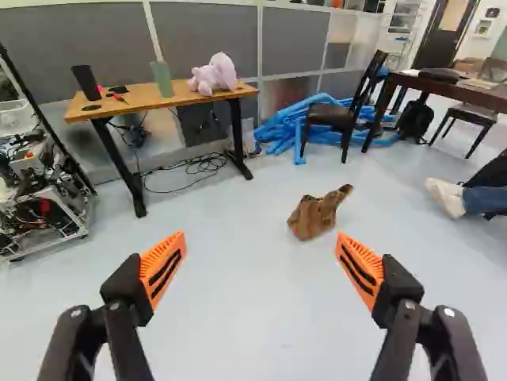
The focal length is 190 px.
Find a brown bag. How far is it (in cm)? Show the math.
Position in the image: (314, 216)
Endpoints: (290, 226), (346, 196)
Span in the image = √((346 − 290)² + (226 − 196)²) = 64 px
Physical span ≈ 39.6 cm
Distance = focal length × physical span / span in the image = 190 × 39.6 / 64 = 117.6 cm
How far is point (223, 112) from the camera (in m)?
1.83
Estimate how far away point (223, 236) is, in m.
1.23
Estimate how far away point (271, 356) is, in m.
0.78
